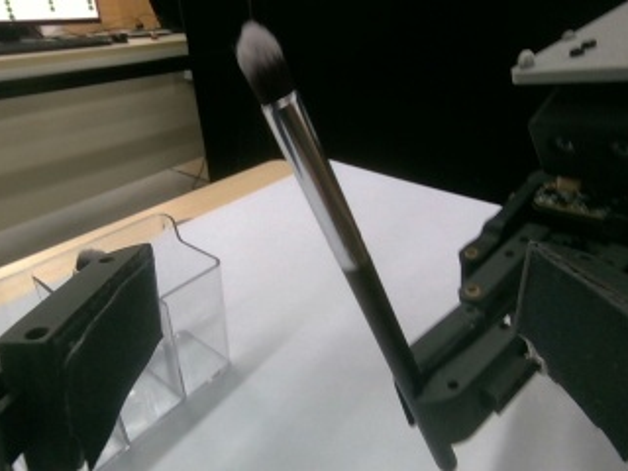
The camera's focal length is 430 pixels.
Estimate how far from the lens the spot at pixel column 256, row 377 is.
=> 287 mm.
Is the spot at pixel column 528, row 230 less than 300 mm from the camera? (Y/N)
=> Y.
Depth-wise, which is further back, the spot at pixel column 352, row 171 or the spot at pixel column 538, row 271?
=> The spot at pixel column 352, row 171.
